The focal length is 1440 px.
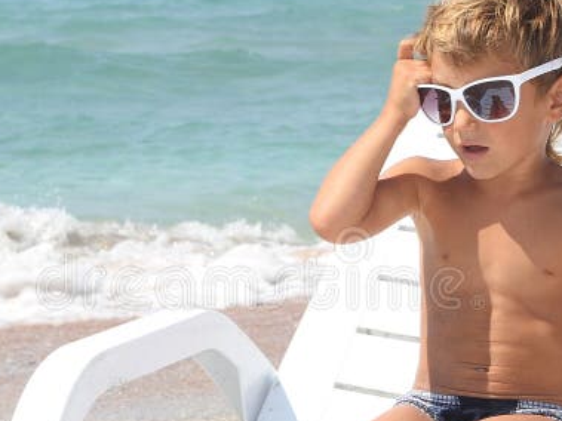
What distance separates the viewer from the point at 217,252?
776cm

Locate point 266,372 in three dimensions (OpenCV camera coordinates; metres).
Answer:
(-0.03, 0.36, 3.19)

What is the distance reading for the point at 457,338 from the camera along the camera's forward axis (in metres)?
2.87

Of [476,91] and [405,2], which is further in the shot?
[405,2]

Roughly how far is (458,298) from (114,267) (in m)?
4.70

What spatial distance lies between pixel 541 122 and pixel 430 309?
436 millimetres

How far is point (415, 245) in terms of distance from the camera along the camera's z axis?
3612 mm

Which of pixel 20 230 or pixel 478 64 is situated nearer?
pixel 478 64

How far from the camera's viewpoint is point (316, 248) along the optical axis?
779cm

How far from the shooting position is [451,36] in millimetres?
2695

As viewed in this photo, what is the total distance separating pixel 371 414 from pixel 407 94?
764mm

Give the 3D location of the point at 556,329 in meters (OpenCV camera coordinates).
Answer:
(0.54, 0.24, 2.84)

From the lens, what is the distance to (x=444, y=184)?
2.97m

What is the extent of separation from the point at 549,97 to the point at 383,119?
1.06 feet

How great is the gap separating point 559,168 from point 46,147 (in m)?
7.80

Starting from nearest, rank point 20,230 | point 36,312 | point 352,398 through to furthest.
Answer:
point 352,398
point 36,312
point 20,230

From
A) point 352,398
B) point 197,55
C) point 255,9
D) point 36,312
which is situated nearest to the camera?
point 352,398

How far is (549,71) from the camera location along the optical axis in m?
2.74

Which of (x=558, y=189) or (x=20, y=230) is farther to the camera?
(x=20, y=230)

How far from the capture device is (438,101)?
107 inches

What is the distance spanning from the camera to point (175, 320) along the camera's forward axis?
9.30 ft

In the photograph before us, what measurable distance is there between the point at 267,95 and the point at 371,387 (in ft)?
30.2

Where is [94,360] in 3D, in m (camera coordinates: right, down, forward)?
(-0.34, 0.27, 2.59)
